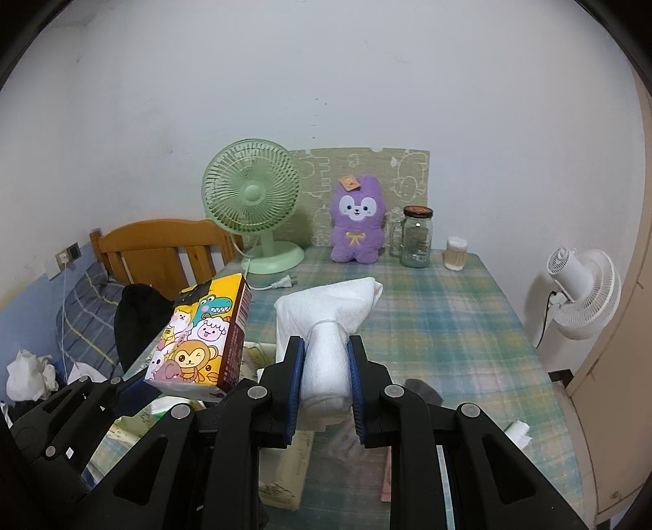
- direct distance the surface at column 364, row 135–the surface at column 270, row 87: 292 mm.
- dist the surface at column 501, row 378 to the surface at column 472, row 231: 476 mm.
- depth of the surface at column 270, row 87: 520 mm.
- closer to camera (the surface at column 182, row 415 vs the surface at column 316, row 152): The surface at column 182, row 415.
